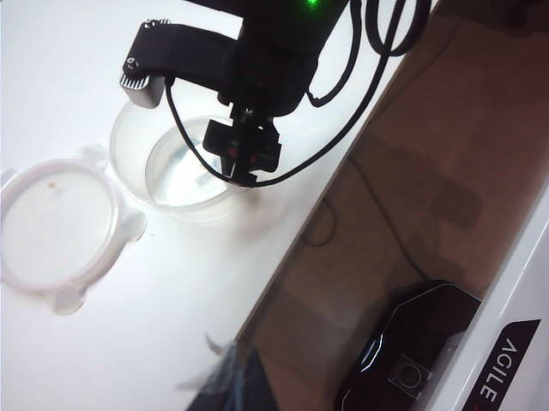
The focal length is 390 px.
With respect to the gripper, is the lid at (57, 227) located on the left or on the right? Left
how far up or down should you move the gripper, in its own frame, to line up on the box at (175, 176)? Down: 11.4 centimeters
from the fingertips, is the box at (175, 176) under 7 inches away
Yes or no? No
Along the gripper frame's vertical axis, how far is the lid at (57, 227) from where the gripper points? Down: 16.0 centimeters
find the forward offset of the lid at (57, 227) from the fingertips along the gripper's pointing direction Roughly 31.6 centimeters
